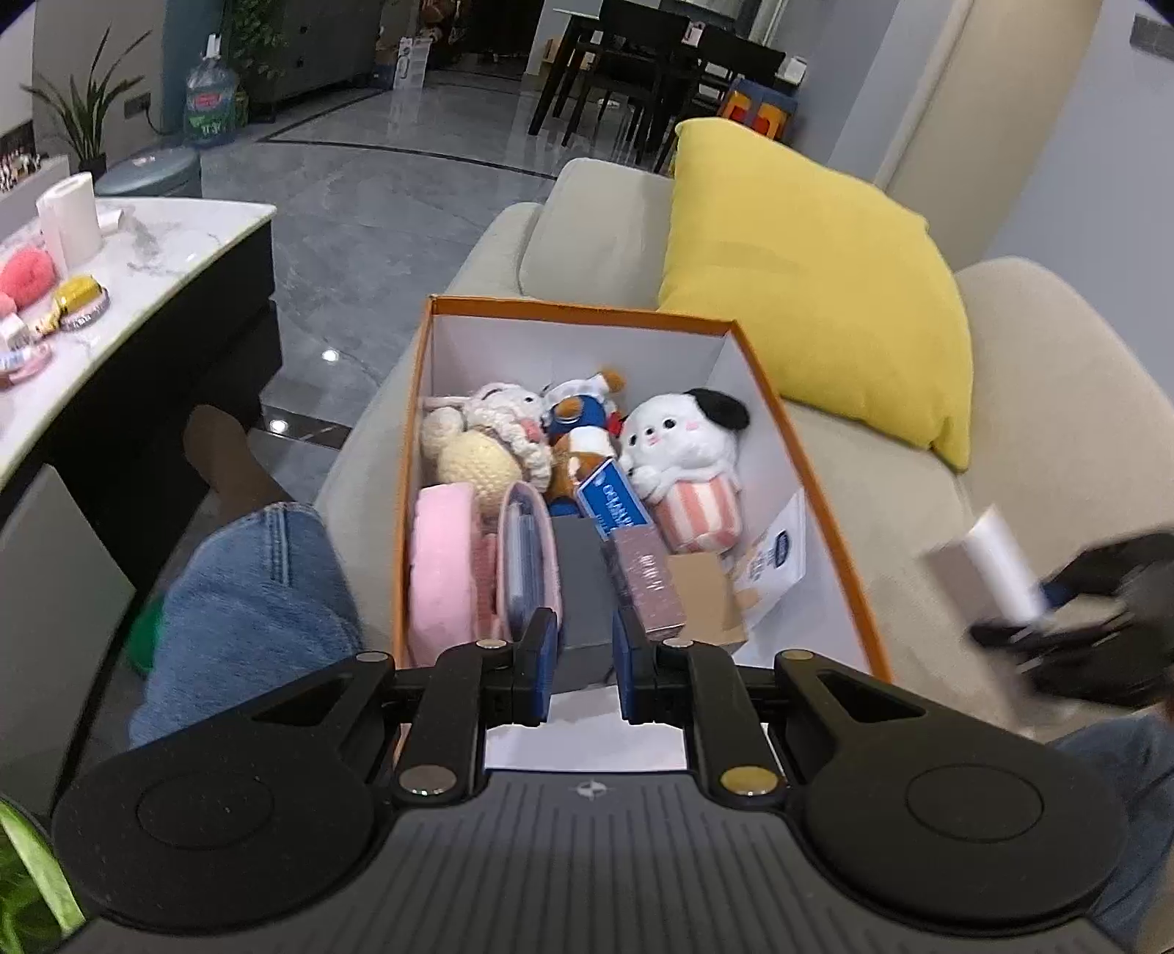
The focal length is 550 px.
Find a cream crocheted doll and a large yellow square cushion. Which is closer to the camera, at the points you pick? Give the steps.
Cream crocheted doll: pixel (486, 442), depth ≈ 29.7 cm
Large yellow square cushion: pixel (841, 289), depth ≈ 50.7 cm
Comparison: 29.7 < 50.7
Closer: cream crocheted doll
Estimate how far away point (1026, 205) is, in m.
0.701
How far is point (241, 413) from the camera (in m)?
0.719
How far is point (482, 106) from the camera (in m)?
2.456
